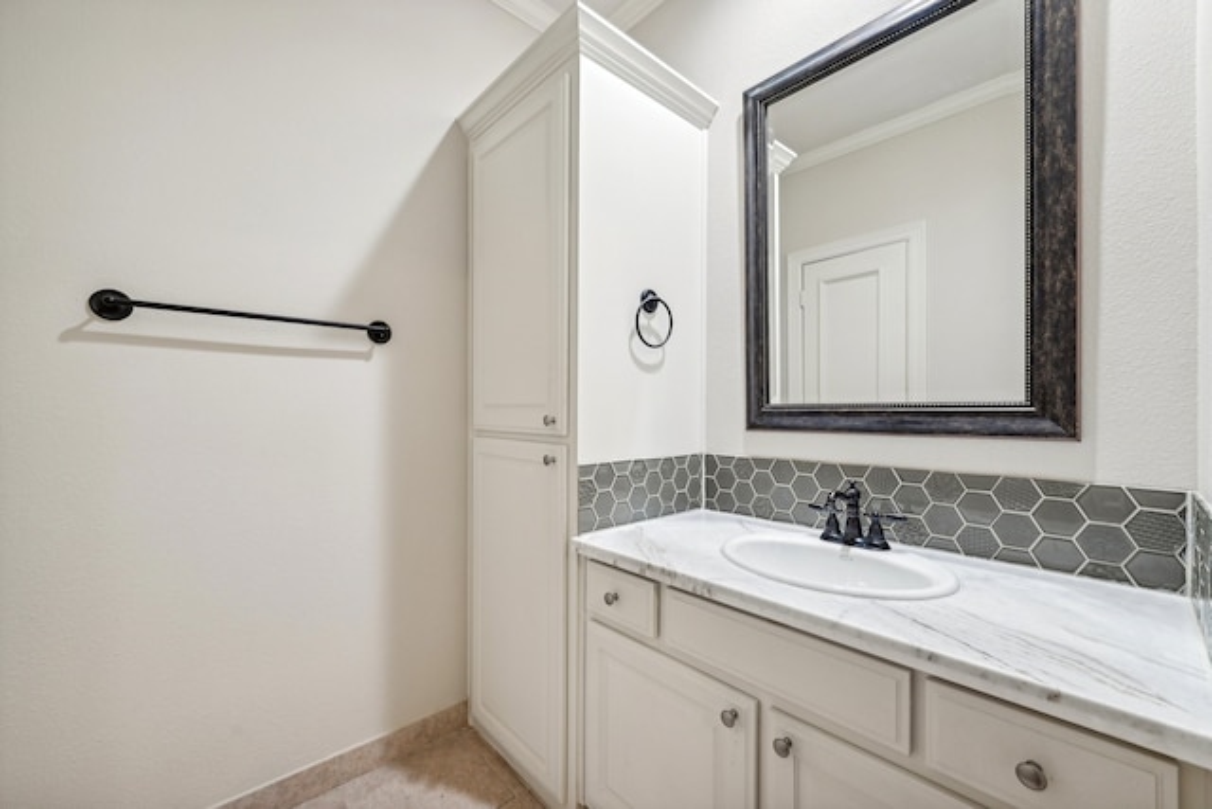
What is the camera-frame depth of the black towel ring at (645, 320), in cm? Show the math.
Edge pixels: (652, 289), (653, 349)
Physical span across the view: about 17.6 cm
Apparent span = sqrt((653 - 652)^2 + (349 - 289)^2) = 60 px
Focal length: about 490 px
Distance = focal length * physical span / apparent span = 490 * 17.6 / 60 = 143.7 cm
